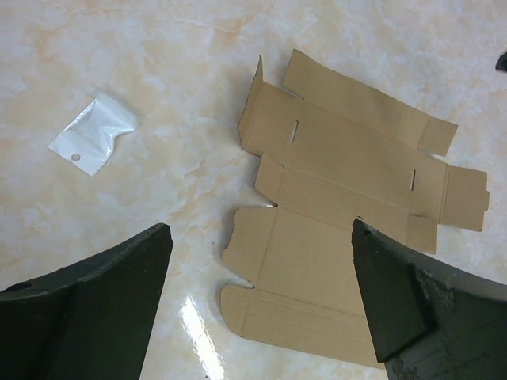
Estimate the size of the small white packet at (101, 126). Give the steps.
Physical size: about 7.3 cm
Endpoints: (70, 161), (121, 105)
Size in the image = sqrt((121 - 70)^2 + (161 - 105)^2) = 76 px
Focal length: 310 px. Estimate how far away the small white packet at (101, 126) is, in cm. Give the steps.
Depth = focal length * physical size / size in the image = 310 * 7.3 / 76 = 29.8 cm
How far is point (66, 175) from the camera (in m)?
0.295
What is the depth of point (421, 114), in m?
0.433
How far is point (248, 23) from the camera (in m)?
0.382
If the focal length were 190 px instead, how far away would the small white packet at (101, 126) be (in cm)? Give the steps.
Depth = focal length * physical size / size in the image = 190 * 7.3 / 76 = 18.2 cm
